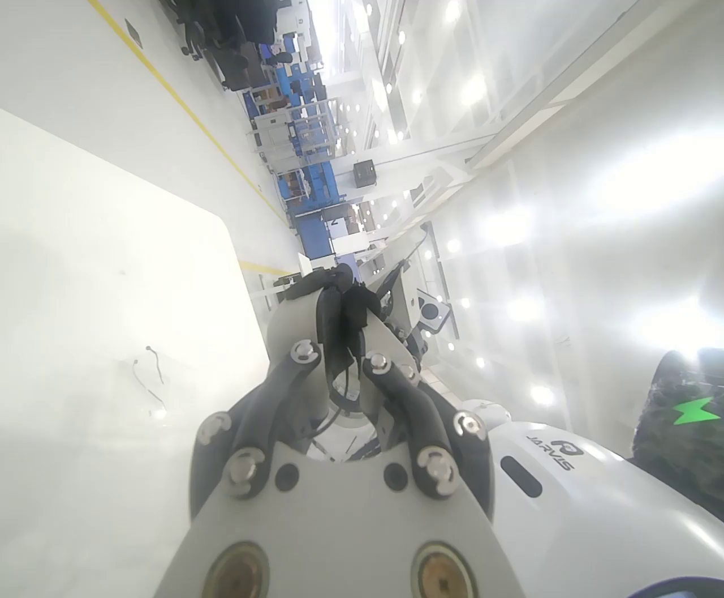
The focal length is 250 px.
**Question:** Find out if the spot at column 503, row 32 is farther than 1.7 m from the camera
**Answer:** Yes

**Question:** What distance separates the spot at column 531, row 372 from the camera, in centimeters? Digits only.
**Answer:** 473.1

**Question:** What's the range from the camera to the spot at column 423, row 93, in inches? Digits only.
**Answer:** 199.6

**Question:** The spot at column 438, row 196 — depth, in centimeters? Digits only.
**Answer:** 550.0

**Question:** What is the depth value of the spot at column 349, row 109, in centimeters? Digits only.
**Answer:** 576.6

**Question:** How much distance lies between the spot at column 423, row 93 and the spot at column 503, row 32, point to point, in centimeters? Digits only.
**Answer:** 163.8

